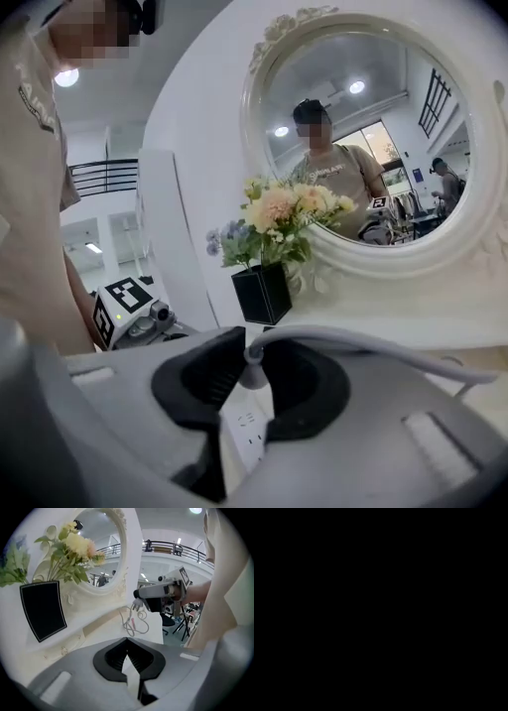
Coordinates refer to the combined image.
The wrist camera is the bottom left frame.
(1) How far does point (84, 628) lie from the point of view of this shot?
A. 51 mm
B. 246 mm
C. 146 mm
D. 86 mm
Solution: B
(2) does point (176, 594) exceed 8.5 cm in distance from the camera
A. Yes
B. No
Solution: A
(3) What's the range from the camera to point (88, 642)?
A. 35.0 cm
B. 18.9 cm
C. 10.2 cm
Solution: B
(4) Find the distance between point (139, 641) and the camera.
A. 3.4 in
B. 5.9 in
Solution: A
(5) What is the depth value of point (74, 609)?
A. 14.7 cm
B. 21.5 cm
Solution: B
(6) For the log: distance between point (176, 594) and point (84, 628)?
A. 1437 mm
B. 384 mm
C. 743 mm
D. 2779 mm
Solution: B
